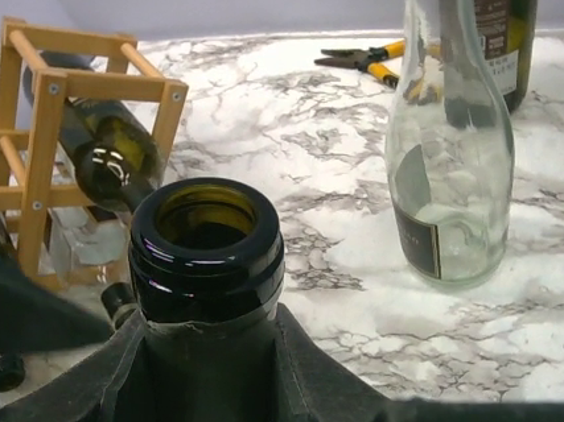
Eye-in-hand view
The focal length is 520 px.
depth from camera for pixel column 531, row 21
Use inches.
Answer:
I'd estimate 17.9 in.
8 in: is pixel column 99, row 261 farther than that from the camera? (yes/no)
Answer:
yes
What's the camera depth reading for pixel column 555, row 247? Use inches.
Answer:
It's roughly 17.3 in from the lens.
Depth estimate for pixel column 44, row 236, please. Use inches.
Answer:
Roughly 18.8 in.
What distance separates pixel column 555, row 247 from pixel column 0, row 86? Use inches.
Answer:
It's about 20.0 in.
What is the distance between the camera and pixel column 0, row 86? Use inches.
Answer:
The camera is 18.5 in from pixel column 0, row 86.
